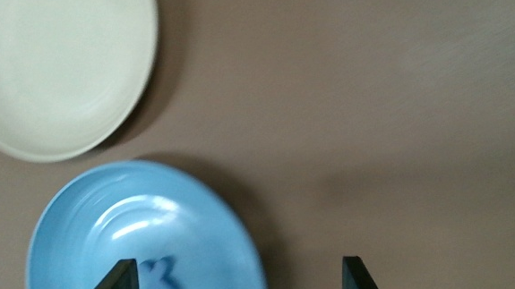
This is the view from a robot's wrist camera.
Should the operator aim the camera further left or right to push the cream plate seen at x=66, y=4 out of the frame sooner?
=> right
Rotate the picture 90 degrees clockwise: which edge, bottom or top, is the cream plate seen at x=66, y=4 now closer to?
=> top
